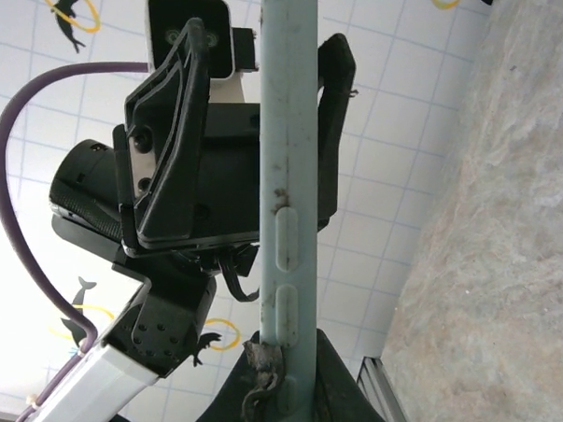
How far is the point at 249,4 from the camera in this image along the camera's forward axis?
615 millimetres

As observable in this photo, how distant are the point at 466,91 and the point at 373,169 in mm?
190

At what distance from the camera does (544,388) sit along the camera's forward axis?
30.1 centimetres

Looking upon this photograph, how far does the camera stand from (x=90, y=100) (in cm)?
63.4

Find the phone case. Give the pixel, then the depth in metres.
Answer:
(287, 130), 0.074 metres

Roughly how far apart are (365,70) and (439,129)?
168 millimetres

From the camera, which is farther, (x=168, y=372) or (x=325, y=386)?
(x=168, y=372)

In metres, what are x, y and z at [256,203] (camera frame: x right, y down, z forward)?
(-0.011, -0.003, 0.166)

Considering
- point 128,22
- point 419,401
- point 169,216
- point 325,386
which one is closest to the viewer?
point 325,386

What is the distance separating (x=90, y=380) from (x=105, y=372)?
0.016 meters

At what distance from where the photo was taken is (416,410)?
0.487m

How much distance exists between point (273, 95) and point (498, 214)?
0.428 meters

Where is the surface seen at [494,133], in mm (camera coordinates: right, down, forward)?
(274, -100, 467)

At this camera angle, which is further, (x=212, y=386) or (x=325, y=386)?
(x=212, y=386)

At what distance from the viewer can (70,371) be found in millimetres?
289

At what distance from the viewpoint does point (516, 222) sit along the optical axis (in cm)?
38.4

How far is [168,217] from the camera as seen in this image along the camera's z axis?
13.6cm

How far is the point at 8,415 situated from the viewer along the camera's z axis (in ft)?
2.371
